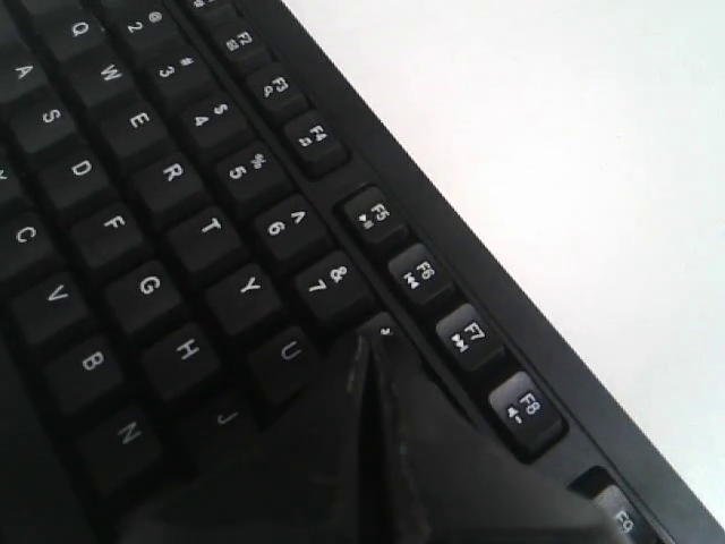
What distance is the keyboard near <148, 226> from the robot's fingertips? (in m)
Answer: It's 0.07 metres.
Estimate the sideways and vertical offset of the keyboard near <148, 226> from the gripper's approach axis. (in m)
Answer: Move the gripper 0.05 metres to the left and 0.03 metres up.
